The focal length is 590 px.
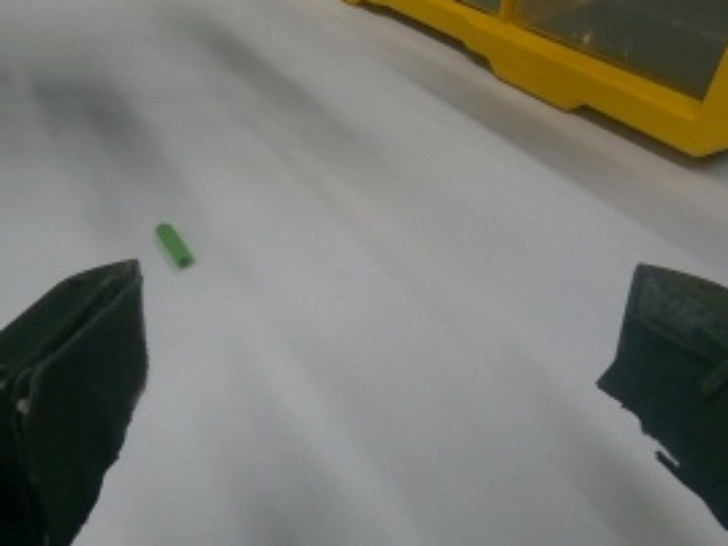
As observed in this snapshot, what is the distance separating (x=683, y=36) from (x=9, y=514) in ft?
0.94

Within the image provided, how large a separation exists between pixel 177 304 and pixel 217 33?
24.4 cm

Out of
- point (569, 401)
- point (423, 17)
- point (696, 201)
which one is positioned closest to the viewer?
point (569, 401)

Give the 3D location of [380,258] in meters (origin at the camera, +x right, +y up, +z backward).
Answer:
(0.006, 0.006, -0.226)

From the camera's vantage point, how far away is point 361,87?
324 mm

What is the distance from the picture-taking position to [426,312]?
20.6 centimetres

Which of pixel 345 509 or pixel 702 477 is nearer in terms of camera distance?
pixel 702 477

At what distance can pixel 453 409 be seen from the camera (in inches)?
7.01

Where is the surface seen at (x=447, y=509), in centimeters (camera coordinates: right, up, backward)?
(2.2, -6.2, -15.6)

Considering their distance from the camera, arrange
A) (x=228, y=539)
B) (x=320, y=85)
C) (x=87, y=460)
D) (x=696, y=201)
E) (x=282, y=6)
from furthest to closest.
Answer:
(x=282, y=6) → (x=320, y=85) → (x=696, y=201) → (x=228, y=539) → (x=87, y=460)

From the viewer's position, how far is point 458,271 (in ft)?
0.72

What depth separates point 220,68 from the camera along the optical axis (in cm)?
34.4

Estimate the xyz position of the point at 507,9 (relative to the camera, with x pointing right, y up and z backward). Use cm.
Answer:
(7.6, 14.1, -31.6)

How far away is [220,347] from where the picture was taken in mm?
195

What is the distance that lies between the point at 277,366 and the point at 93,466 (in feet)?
0.38

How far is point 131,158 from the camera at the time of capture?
10.94 inches

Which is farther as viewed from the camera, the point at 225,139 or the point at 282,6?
the point at 282,6

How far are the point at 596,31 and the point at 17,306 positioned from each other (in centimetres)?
28.1

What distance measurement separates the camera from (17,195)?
25.7 cm

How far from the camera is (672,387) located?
7.8cm

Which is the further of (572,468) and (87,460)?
(572,468)

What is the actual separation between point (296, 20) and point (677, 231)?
0.915ft

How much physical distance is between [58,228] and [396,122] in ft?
0.55
